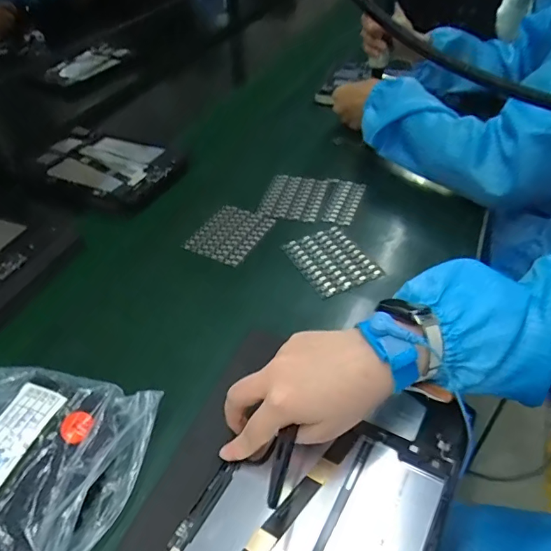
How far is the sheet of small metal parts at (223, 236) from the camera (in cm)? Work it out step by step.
Endpoints: (183, 246), (275, 220)
True size ≈ 12.1 cm
Apparent size = √((275 - 183)² + (246 - 220)²) = 96 px
Focal length ≈ 450 px
Distance from the camera = focal length · true size / apparent size = 450 · 12.1 / 96 = 56.7 cm
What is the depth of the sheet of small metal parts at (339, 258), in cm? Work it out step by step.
Endpoints: (281, 247), (384, 275)
True size ≈ 12.5 cm
Apparent size = √((384 - 281)² + (275 - 247)²) = 107 px
Distance from the camera = focal length · true size / apparent size = 450 · 12.5 / 107 = 52.6 cm
